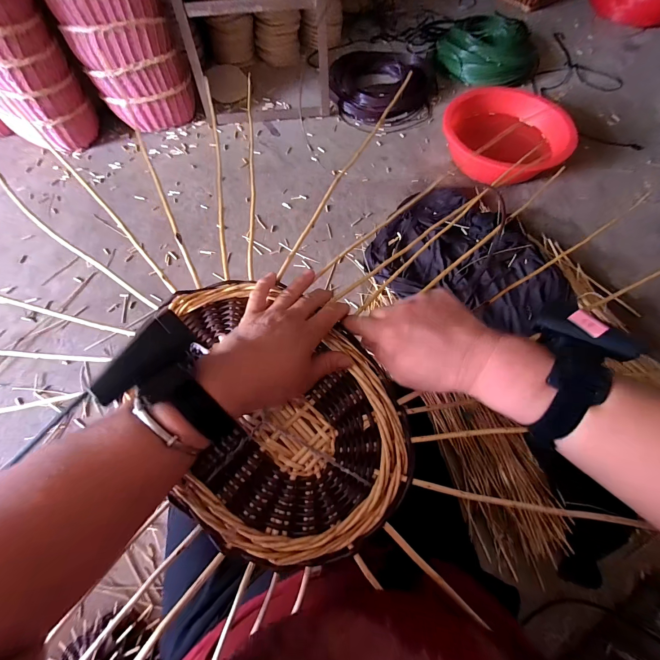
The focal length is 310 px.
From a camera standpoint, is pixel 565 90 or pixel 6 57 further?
pixel 565 90

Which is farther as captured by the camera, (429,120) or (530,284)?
(429,120)

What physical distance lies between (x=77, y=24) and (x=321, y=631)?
184.1 centimetres

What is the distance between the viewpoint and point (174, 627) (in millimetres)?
355

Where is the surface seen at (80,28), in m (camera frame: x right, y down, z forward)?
(-0.914, -1.107, 1.120)

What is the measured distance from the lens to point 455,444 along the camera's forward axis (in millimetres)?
894

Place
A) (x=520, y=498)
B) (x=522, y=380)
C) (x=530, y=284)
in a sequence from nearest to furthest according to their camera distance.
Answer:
(x=522, y=380) < (x=520, y=498) < (x=530, y=284)

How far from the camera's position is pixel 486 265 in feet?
3.665

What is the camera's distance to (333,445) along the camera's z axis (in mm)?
296

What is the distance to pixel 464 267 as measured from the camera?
1110mm

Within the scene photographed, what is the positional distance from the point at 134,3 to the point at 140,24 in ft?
0.176

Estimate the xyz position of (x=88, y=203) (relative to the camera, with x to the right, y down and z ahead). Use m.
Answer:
(-1.030, -0.542, 1.305)

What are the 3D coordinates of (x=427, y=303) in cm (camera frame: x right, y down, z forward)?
(8.7, -2.3, 27.2)

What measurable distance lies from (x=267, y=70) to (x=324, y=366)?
200.3cm

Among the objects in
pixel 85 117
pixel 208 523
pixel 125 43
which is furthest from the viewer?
pixel 85 117

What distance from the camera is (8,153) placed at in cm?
139.4

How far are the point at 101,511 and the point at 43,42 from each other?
1797 millimetres

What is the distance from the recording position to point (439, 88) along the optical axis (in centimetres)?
175.9

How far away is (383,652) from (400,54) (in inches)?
93.19

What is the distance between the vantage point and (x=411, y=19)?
205.5cm

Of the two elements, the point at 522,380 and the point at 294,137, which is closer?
the point at 522,380

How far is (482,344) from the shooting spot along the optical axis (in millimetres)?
248

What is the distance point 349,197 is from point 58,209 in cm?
124.7
